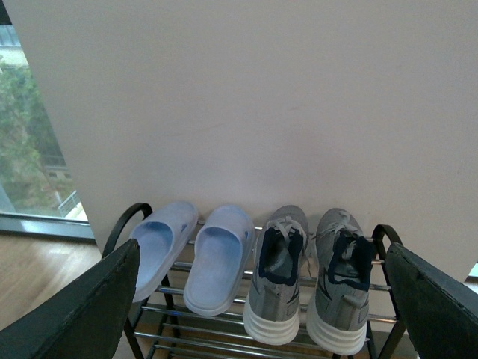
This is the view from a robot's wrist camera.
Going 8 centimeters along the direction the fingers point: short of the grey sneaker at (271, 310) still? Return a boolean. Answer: true
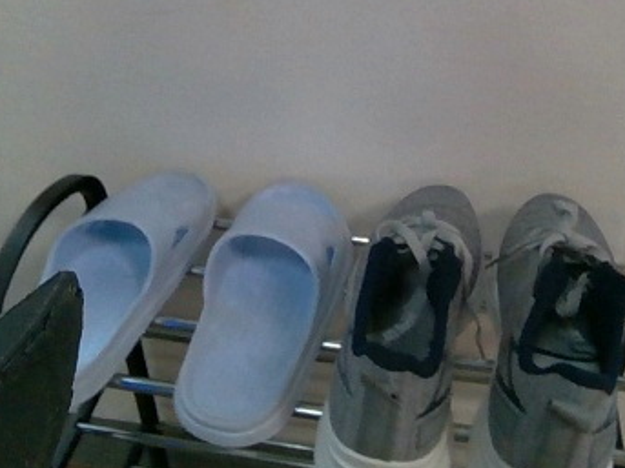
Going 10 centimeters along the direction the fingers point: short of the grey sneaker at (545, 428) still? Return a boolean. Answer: true
